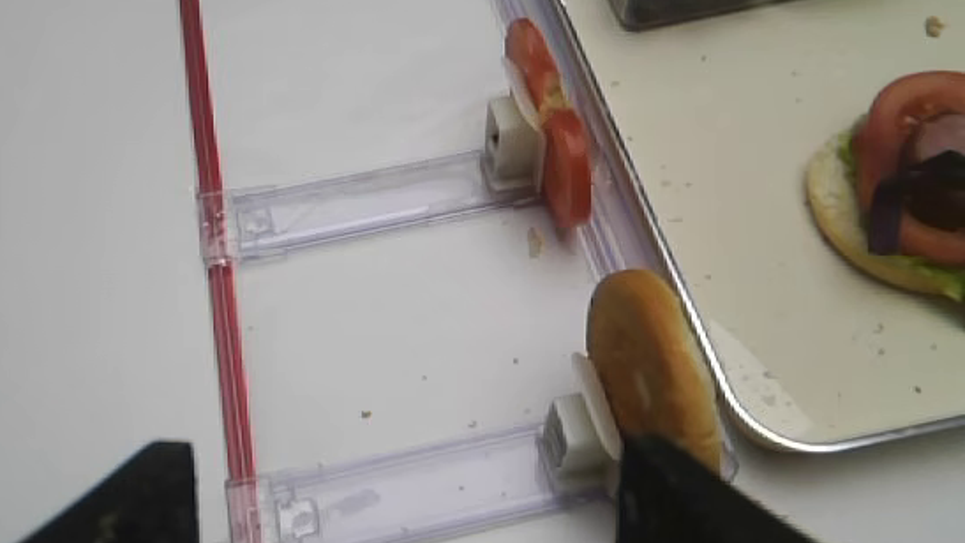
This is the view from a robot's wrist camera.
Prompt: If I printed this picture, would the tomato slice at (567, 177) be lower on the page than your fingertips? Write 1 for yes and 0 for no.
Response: 0

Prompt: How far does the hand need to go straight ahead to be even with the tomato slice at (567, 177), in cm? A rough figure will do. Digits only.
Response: 23

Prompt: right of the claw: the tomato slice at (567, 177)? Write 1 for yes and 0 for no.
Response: 1

